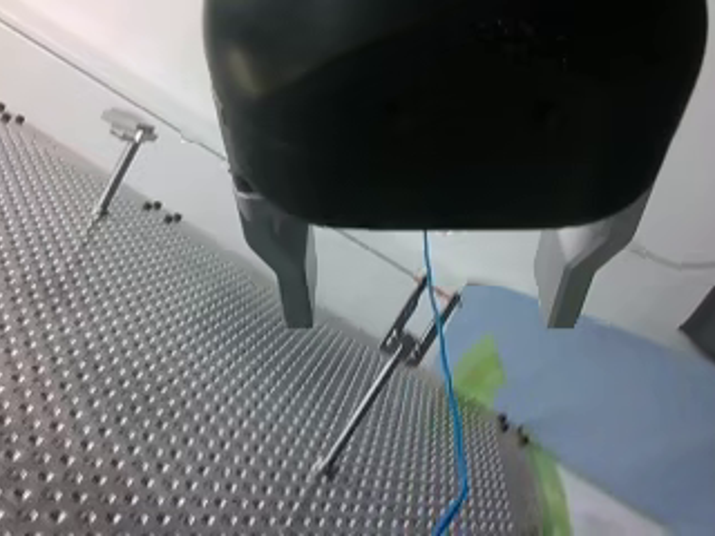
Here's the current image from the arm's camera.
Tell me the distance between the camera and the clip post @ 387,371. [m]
0.485
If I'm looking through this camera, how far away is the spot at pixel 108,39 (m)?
1.584
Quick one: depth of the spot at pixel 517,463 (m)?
0.754
